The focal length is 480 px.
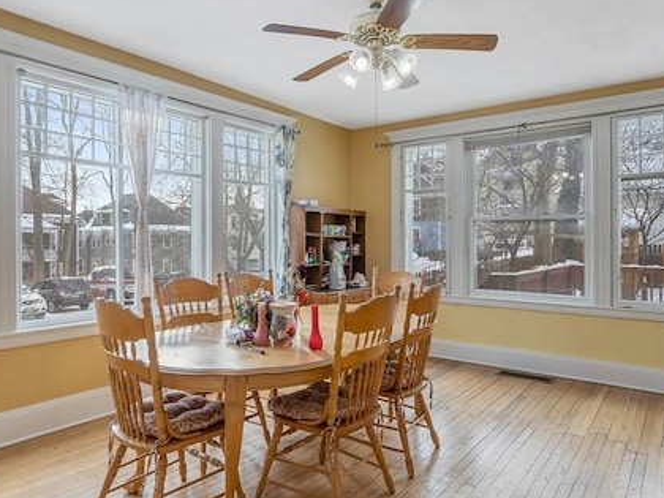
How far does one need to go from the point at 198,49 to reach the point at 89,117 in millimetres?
958

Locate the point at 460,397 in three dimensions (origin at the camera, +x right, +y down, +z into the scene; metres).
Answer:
(1.08, 1.25, 3.95)

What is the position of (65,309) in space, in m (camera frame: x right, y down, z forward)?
(-1.92, 0.44, 3.42)

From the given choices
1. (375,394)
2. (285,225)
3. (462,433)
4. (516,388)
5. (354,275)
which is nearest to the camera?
(375,394)

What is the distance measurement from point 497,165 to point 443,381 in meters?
2.36

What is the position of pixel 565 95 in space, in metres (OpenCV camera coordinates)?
(2.26, -1.48, 4.68)

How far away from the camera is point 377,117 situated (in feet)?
18.2

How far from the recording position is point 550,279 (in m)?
4.81

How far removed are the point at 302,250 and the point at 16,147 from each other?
2696 mm

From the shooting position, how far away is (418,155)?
18.6 feet

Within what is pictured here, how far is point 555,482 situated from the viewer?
2531 millimetres

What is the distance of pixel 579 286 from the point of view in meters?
4.63

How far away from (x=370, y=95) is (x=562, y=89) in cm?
179

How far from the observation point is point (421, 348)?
2.78 metres

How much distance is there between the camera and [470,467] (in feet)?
8.87

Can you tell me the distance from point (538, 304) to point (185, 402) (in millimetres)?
3712

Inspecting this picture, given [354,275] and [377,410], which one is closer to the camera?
[377,410]

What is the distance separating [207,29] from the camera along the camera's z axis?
10.9 ft

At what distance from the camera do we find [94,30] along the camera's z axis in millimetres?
3362

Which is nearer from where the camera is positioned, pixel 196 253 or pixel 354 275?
pixel 196 253

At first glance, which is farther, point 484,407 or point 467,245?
point 467,245

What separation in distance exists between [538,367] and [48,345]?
14.1 feet

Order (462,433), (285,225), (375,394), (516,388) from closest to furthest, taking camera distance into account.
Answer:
(375,394) → (462,433) → (516,388) → (285,225)
